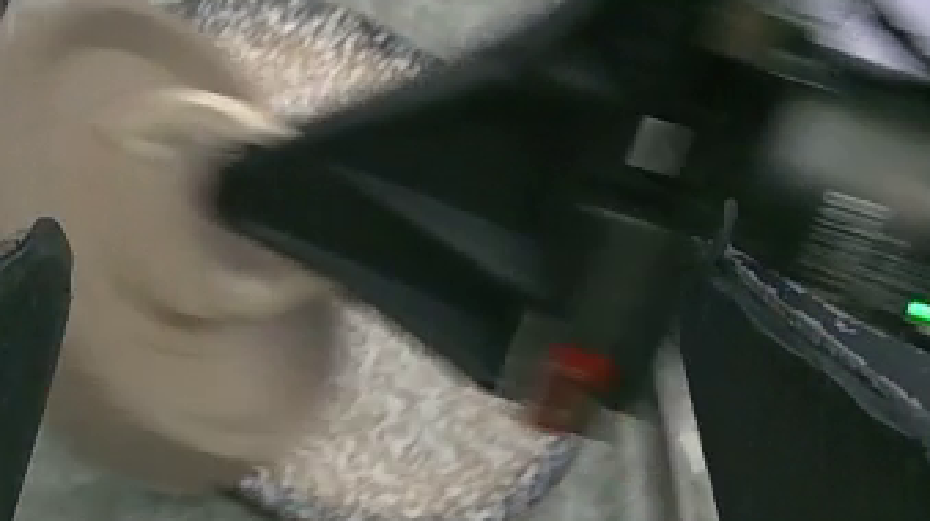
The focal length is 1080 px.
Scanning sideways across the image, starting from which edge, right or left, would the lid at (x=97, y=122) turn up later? right
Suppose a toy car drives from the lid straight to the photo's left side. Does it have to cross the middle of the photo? no
